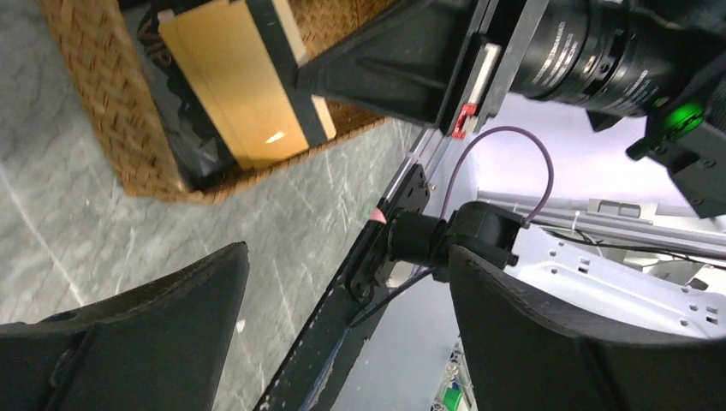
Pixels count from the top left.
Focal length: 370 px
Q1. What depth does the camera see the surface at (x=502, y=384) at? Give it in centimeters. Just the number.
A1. 9.2

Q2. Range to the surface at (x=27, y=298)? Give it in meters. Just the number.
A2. 0.180

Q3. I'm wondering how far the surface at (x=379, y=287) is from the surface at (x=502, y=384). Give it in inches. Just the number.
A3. 14.4

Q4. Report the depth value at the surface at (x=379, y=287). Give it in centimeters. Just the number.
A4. 45.4

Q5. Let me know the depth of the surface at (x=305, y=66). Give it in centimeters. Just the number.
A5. 19.4

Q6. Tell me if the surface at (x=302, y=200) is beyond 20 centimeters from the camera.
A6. Yes.

